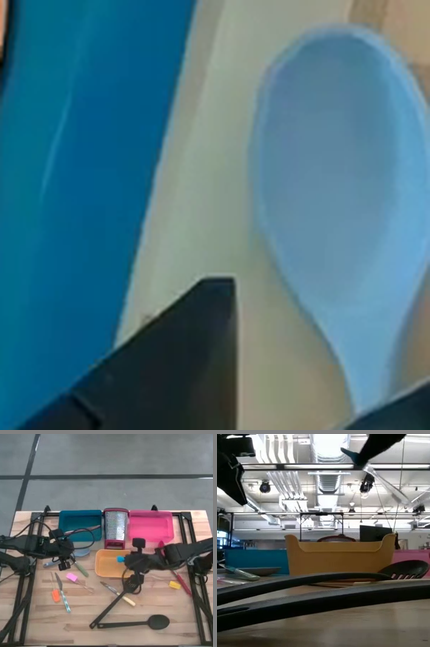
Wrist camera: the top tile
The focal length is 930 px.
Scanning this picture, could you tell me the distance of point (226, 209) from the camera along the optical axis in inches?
11.69

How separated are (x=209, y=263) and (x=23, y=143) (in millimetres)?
83

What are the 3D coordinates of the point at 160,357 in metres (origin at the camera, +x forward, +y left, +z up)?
(0.084, 0.005, -0.013)

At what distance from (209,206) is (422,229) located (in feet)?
0.24

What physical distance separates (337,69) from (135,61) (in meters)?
0.06

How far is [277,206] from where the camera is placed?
10.69 inches

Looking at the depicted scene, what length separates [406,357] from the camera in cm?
26.5

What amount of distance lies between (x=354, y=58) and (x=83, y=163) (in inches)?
3.30

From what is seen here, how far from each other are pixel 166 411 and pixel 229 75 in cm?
23.8

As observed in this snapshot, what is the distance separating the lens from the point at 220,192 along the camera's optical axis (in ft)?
0.98

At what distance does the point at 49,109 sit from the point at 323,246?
0.12 m

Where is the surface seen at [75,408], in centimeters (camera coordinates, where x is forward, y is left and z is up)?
(7.4, 1.1, -1.5)

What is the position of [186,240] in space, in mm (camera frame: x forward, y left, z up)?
(301, 9, -8)

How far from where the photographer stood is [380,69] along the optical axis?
26.3 cm

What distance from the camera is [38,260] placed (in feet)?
0.84

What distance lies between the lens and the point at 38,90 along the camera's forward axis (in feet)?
1.08

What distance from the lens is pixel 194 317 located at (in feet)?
0.31

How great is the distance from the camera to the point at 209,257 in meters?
0.30
